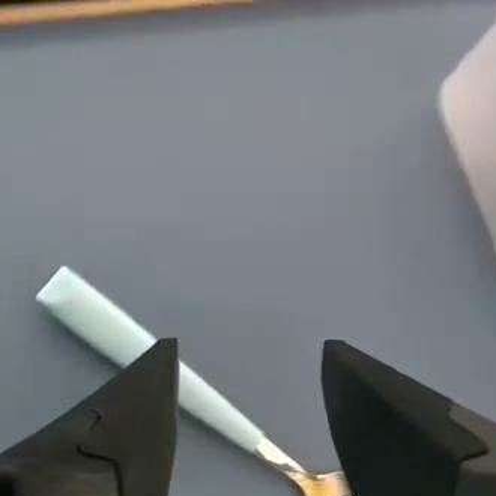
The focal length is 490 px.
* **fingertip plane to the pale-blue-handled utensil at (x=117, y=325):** 5.3 centimeters.
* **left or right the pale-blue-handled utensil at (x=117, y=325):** Left.
